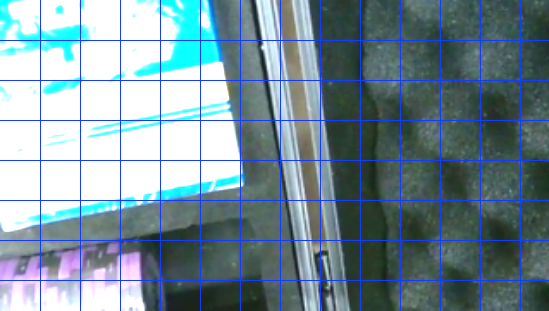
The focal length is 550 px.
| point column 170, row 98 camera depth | 137 millimetres. |
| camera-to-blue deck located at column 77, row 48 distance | 132 millimetres. |
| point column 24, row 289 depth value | 145 millimetres. |
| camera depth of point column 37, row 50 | 131 millimetres. |
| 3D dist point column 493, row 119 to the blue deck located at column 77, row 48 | 102 millimetres. |
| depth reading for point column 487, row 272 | 150 millimetres. |
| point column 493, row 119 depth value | 137 millimetres. |
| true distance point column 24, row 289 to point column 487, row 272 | 127 millimetres. |
